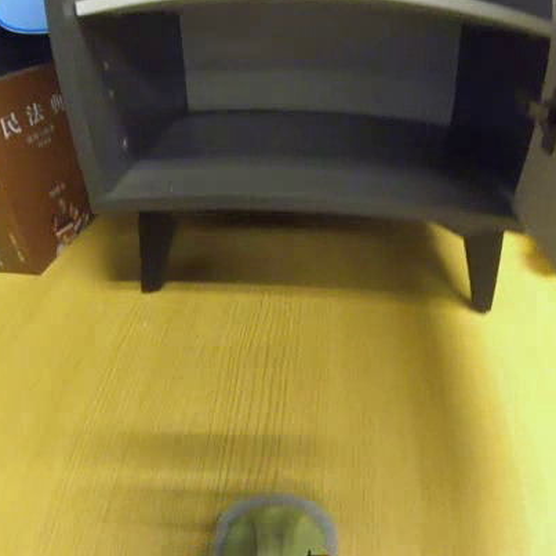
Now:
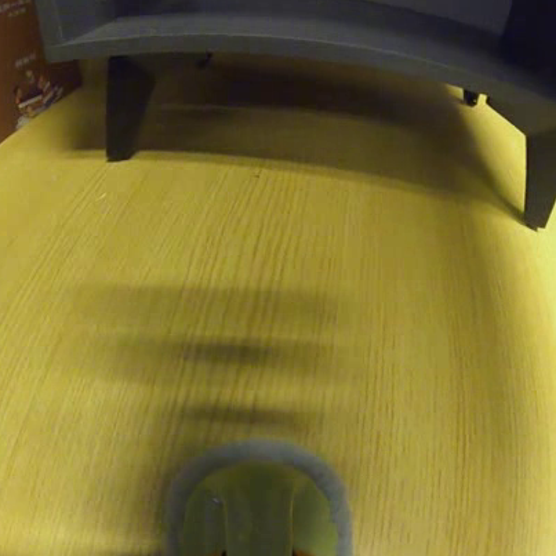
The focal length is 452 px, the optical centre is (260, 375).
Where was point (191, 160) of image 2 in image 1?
[208, 290]
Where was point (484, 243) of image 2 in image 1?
[440, 333]
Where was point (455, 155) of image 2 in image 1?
[416, 256]
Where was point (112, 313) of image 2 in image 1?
[166, 420]
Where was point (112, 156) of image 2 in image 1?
[146, 288]
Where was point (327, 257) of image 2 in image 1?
[318, 363]
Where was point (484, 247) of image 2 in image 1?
[440, 337]
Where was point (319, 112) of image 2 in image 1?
[303, 235]
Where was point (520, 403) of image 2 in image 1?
[472, 455]
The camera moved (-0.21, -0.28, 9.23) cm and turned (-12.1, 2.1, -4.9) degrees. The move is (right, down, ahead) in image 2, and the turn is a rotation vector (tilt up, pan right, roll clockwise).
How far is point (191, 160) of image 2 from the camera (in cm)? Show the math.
Same point in image 1: (208, 290)
Lens distortion: too large to triangulate
Depth ~ 28.1 cm
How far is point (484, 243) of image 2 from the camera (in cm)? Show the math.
Same point in image 1: (440, 333)
Lens distortion: too large to triangulate
Depth ~ 25.7 cm
